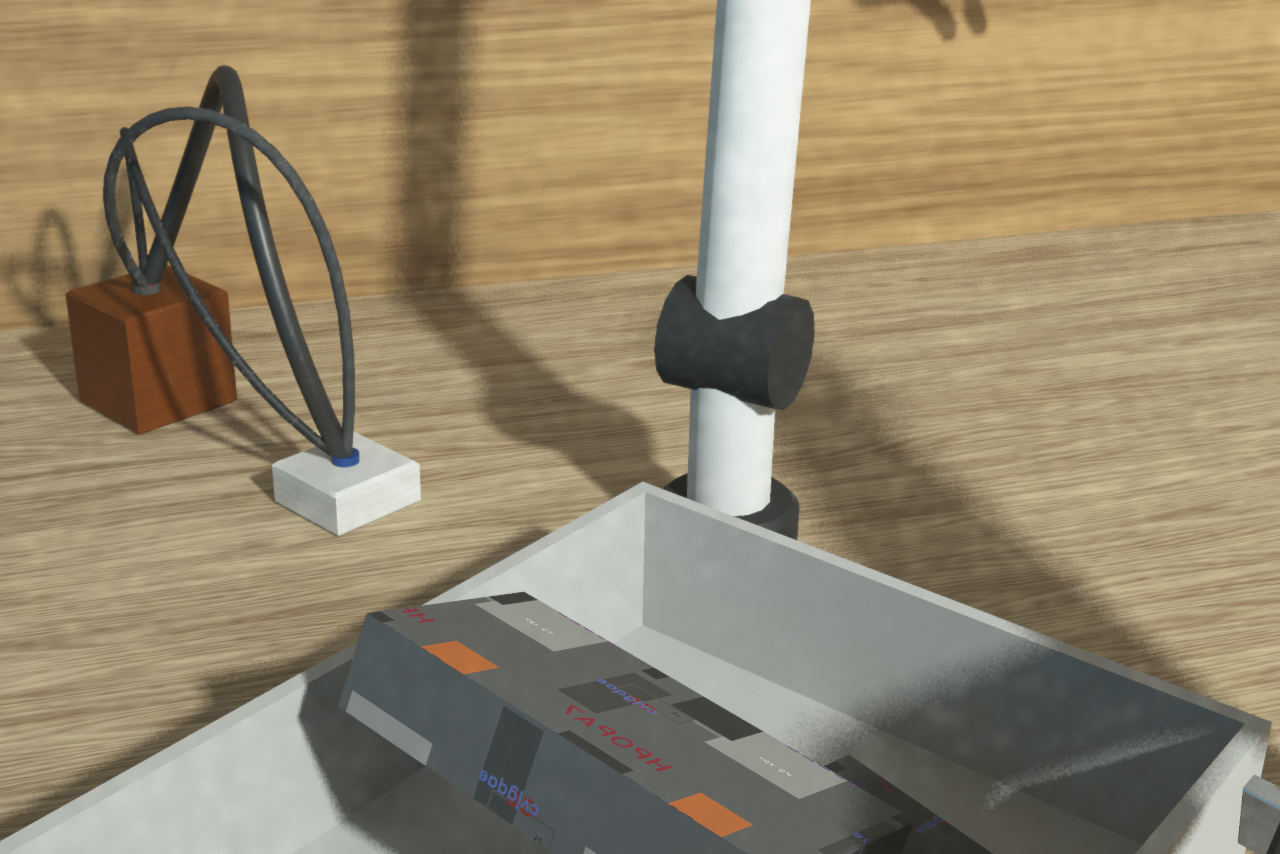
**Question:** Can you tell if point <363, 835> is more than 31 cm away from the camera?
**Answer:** yes

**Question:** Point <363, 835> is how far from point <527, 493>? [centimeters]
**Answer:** Measured point to point, point <527, 493> and point <363, 835> are 30.4 cm apart.

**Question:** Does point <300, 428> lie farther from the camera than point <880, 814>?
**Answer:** yes

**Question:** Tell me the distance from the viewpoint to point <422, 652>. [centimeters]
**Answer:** The range from the camera to point <422, 652> is 60.5 cm.

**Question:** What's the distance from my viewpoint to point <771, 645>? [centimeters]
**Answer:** The distance between the lens and point <771, 645> is 79.1 cm.

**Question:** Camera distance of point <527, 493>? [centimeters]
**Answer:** Point <527, 493> lies at roughly 96.7 cm from the camera.

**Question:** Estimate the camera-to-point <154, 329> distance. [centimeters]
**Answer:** Along the camera's viewing axis, point <154, 329> is 100.7 cm out.

